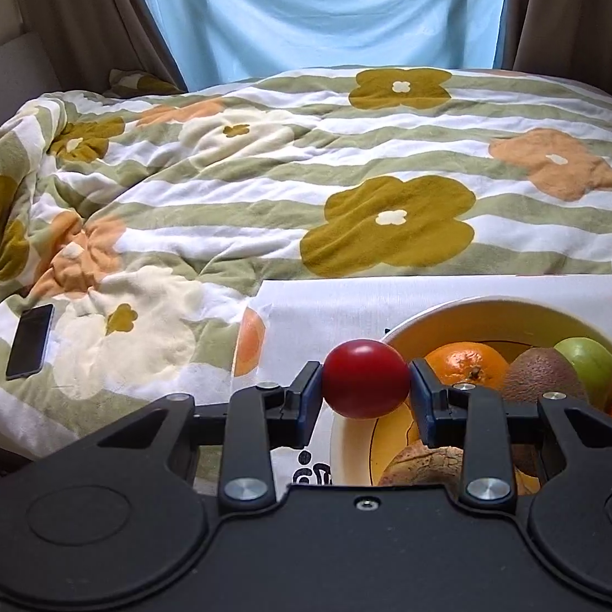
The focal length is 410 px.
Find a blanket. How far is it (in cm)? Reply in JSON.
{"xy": [319, 170], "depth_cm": 78.4}
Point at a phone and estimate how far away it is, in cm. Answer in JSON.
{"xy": [30, 341], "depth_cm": 48.8}
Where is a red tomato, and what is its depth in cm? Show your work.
Pixel: (367, 378)
Endpoints: (366, 339), (366, 419)
Apparent span = 419 − 339 = 80 px
Actual span ≈ 2.8 cm
Depth = focal length × actual span / apparent span = 410 × 2.8 / 80 = 14.3 cm
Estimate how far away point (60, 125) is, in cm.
77.3
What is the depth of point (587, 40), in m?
1.122
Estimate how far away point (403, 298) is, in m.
0.315
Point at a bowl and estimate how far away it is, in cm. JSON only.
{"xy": [485, 310], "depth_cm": 25.9}
